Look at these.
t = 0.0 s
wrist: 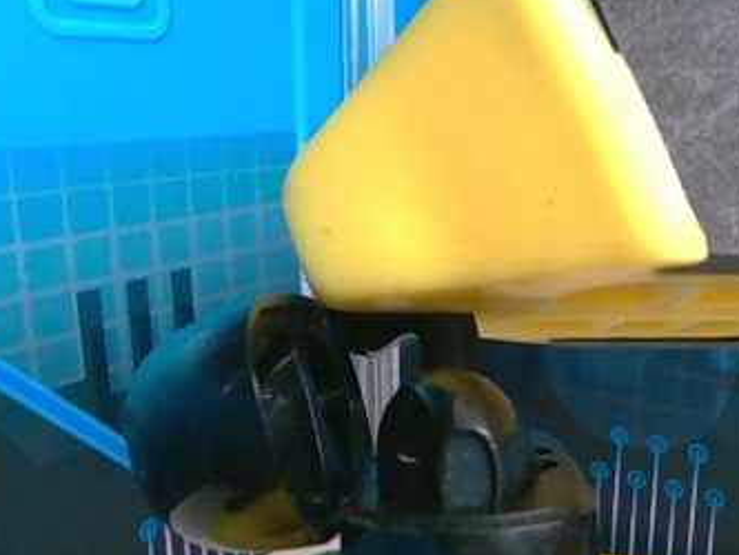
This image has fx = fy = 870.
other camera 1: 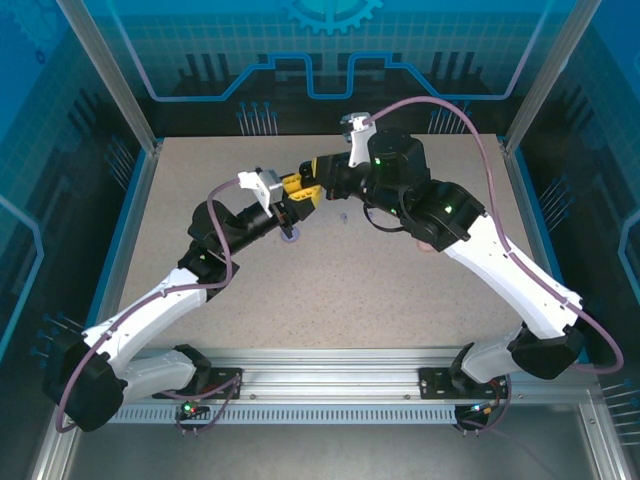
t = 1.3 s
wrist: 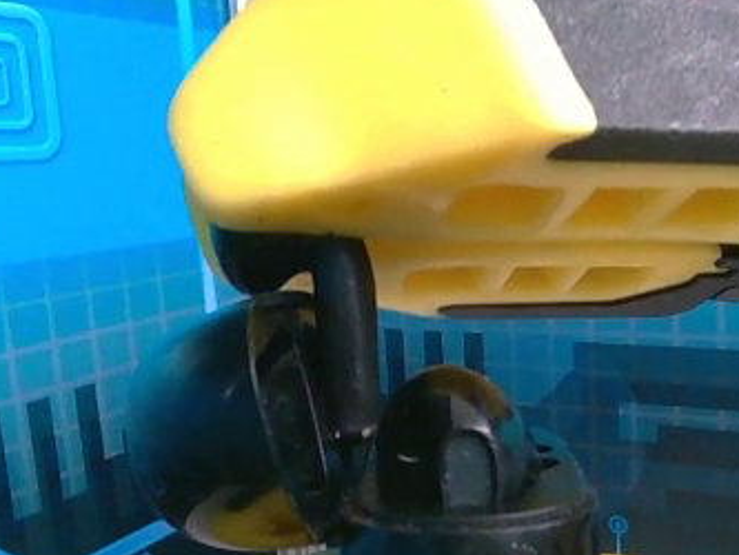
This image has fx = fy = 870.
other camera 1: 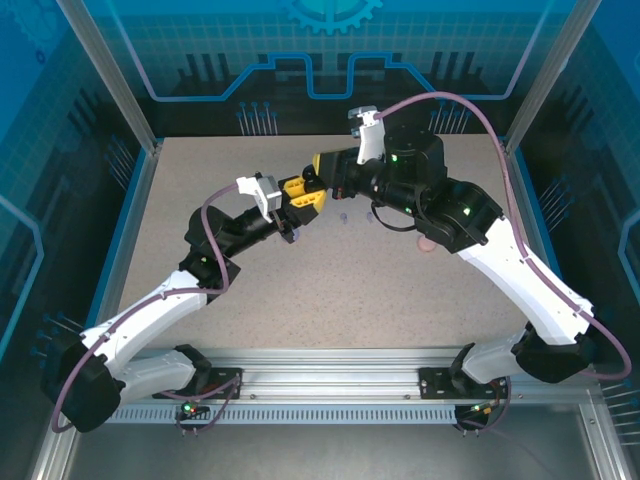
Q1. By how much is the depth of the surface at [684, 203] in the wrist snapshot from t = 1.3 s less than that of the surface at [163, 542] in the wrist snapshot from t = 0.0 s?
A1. 660 millimetres.

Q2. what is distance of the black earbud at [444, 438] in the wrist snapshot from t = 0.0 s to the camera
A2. About 65 millimetres.

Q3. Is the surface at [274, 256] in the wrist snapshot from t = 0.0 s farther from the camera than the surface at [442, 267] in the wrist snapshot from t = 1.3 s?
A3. Yes.

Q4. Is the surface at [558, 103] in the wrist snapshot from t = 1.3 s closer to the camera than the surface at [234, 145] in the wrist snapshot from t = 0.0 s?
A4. Yes.

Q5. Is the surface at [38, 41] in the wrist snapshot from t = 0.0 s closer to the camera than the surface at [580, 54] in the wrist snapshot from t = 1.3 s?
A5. No.

